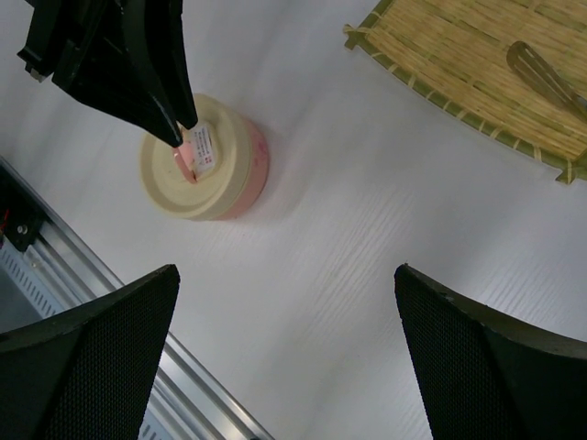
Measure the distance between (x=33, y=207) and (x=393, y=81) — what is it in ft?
1.654

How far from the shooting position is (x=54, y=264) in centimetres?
49.4

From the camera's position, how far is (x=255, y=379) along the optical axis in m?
0.362

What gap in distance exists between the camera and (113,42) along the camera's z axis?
0.204m

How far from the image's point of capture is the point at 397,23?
305mm

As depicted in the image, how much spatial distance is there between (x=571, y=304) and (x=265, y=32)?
366 millimetres

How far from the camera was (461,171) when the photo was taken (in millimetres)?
293

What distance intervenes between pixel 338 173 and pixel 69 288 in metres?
0.394

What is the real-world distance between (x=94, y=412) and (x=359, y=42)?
1.027 ft

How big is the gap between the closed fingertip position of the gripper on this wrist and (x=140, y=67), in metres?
0.150

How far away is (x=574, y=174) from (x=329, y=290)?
20.5 centimetres

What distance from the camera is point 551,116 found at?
261 millimetres

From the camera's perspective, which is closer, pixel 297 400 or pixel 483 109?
pixel 483 109

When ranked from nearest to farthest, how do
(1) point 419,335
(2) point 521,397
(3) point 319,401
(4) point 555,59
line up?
(2) point 521,397 → (1) point 419,335 → (4) point 555,59 → (3) point 319,401

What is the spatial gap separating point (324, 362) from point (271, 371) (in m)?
0.058

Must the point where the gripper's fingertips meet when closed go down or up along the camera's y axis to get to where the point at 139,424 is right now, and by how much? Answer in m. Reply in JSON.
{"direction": "down", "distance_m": 0.043}

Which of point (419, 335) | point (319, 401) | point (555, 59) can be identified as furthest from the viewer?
point (319, 401)

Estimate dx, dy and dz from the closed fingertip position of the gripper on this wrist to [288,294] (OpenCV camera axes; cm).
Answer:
(-0.1, 5.0, 20.2)

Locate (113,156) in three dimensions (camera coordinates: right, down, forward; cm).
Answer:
(-23.1, -8.6, 45.7)

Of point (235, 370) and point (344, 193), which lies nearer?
point (344, 193)

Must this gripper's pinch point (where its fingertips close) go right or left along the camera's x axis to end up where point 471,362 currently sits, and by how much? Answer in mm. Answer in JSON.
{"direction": "right", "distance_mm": 47}

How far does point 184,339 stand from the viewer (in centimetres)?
40.0

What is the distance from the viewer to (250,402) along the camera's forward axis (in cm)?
36.3

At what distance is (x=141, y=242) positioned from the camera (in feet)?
1.415

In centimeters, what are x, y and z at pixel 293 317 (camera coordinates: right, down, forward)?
(0.1, 9.1, 34.8)

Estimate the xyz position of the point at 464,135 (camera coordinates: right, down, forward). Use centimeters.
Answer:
(14.0, -7.2, 29.3)
